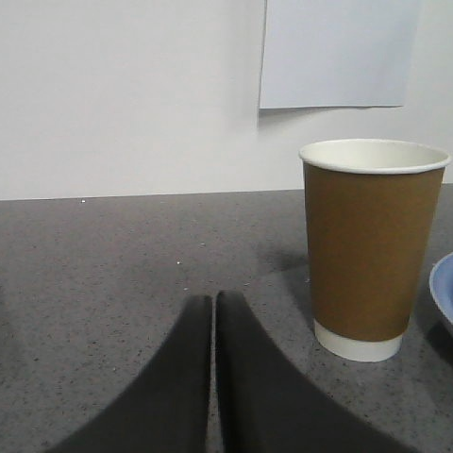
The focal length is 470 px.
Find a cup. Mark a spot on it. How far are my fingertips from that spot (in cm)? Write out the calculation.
Where the fingertips would meet: pixel (214, 320), depth ≈ 12.0 cm
Cup: pixel (370, 189), depth ≈ 25.7 cm
Ahead = object depth − fingertip depth = 25.7 − 12.0 = 13.7 cm
Right of the fingertips ≈ 8.5 cm
Down from the fingertips ≈ -3.8 cm
Straight-line distance = √(ahead² + right² + down²) = √(13.7² + 8.5² + (-3.8)²) = 16.6 cm
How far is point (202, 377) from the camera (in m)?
0.080
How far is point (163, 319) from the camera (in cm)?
32.7
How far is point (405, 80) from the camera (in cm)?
61.8
